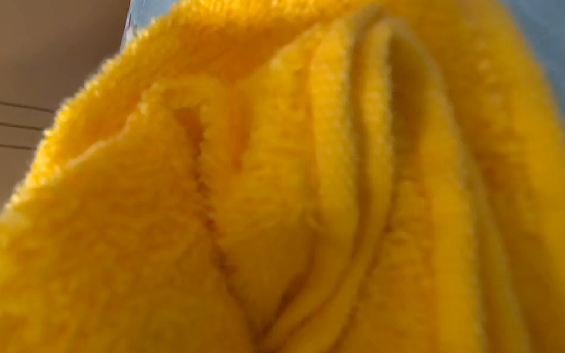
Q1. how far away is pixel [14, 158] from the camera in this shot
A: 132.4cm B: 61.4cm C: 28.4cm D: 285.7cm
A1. B

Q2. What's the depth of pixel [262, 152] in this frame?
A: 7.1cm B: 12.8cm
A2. A

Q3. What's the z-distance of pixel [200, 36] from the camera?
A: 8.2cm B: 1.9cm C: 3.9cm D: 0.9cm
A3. A

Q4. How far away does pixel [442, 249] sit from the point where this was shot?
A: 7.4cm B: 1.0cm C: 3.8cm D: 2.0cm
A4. A

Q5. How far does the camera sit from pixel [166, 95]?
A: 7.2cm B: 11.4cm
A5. A

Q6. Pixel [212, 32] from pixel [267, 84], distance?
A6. 2.0cm

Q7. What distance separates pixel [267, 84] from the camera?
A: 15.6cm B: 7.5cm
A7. B

